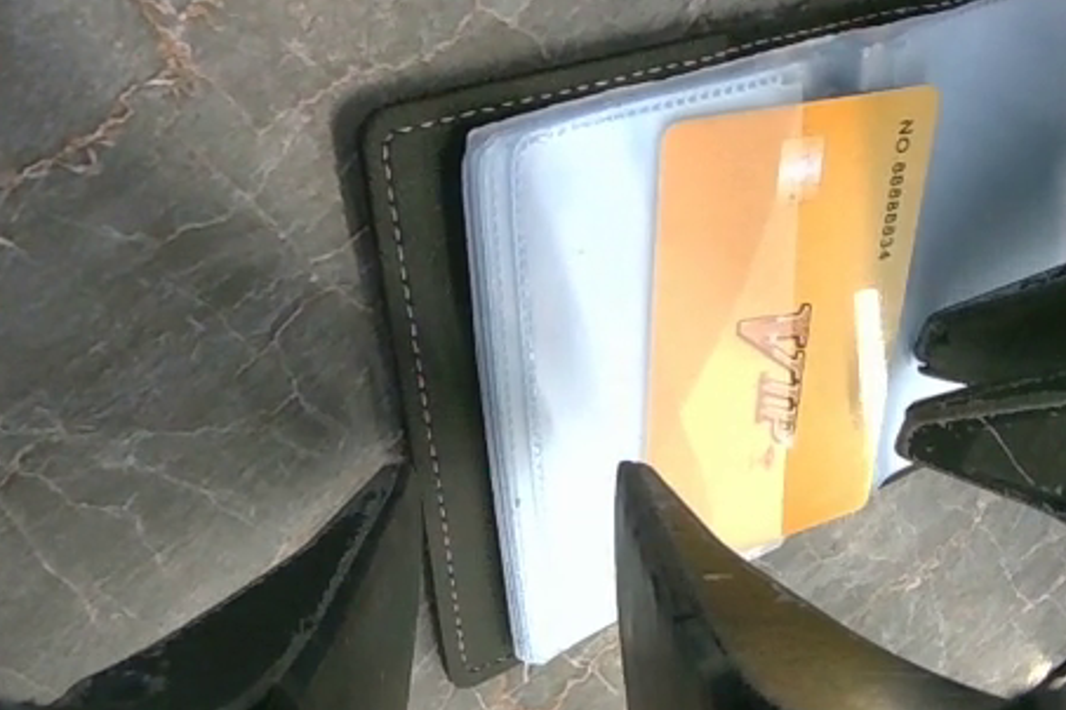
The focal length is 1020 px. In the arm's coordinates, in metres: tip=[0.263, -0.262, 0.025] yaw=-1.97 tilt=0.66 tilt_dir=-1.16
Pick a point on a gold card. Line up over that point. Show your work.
Gold card: pixel (791, 184)
Where the gripper would land: (486, 458)
Error right in the picture ≈ 0.054 m
Error up in the picture ≈ 0.037 m
Picture right, in the arm's axes = (cos(yaw), sin(yaw)) = (cos(-1.97), sin(-1.97)) = (-0.389, -0.921)
Picture up, in the arm's axes = (-sin(yaw), cos(yaw)) = (0.921, -0.389)
Move = error right × picture right + error up × picture up = 0.054 × (-0.389, -0.921) + 0.037 × (0.921, -0.389) = (0.013, -0.064) m
Goal = tip + move = (0.263, -0.262) + (0.013, -0.064) = (0.276, -0.326) m
Length of the move = √(0.013² + (-0.064)²) = 0.065 m
Lined up already (within 0.02 m)? 0.065 ≥ 0.02, so no
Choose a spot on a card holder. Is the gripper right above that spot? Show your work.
Card holder: pixel (410, 144)
Where the gripper would land: (486, 458)
Error right in the picture ≈ -0.009 m
Error up in the picture ≈ 0.049 m
Picture right, in the arm's axes = (cos(yaw), sin(yaw)) = (cos(-1.97), sin(-1.97)) = (-0.389, -0.921)
Picture up, in the arm's axes = (-sin(yaw), cos(yaw)) = (0.921, -0.389)
Move = error right × picture right + error up × picture up = -0.009 × (-0.389, -0.921) + 0.049 × (0.921, -0.389) = (0.049, -0.011) m
Goal = tip + move = (0.263, -0.262) + (0.049, -0.011) = (0.312, -0.273) m
Length of the move = √(0.049² + (-0.011)²) = 0.050 m
Lined up (within 0.02 m)? 0.050 ≥ 0.02, so no
